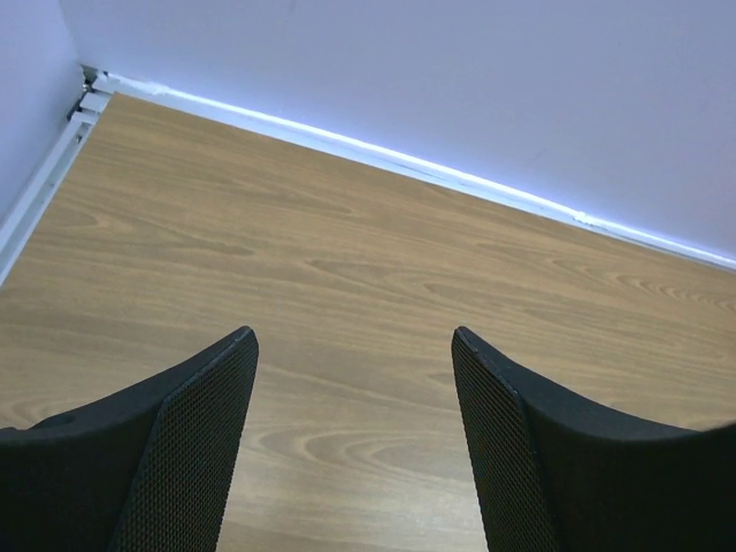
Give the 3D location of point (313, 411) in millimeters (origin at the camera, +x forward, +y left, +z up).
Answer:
(371, 48, -107)

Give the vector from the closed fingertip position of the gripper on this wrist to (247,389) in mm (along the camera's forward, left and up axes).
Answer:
(-11, 31, -14)

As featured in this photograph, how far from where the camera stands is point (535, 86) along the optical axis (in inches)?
17.60

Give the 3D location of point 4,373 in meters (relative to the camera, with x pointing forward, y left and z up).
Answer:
(0.320, 0.264, -0.066)

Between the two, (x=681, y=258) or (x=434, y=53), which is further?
(x=681, y=258)

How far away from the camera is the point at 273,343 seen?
1.271 feet

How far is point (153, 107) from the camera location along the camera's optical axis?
18.36 inches

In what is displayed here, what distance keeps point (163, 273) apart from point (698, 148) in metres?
0.564

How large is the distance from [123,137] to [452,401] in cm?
40.6

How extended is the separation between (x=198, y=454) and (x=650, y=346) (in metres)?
0.548

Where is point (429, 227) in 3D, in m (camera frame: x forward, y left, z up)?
(0.498, -0.065, 0.060)

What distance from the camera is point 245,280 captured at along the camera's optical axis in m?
0.408

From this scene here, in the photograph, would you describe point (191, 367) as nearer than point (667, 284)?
Yes

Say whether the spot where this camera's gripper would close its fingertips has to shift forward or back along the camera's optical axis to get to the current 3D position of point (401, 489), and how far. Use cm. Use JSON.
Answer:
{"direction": "forward", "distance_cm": 21.3}

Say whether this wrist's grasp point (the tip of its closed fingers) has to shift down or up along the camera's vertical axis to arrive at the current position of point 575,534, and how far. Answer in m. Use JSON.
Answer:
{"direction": "down", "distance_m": 0.018}

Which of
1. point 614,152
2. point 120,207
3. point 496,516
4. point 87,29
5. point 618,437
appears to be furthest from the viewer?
point 614,152

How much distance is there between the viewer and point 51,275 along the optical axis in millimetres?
360

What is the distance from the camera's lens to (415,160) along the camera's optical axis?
0.541 metres

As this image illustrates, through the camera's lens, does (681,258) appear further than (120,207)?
Yes

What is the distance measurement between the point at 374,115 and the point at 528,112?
0.541 ft

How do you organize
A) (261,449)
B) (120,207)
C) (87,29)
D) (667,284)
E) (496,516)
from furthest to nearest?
(667,284) > (87,29) > (120,207) > (261,449) > (496,516)

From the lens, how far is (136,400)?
3.40 inches

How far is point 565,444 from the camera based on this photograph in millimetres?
63

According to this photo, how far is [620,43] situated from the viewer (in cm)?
40.0

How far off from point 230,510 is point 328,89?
40.4 cm

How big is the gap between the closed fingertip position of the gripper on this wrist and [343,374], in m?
0.252

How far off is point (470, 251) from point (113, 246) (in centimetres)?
35.2
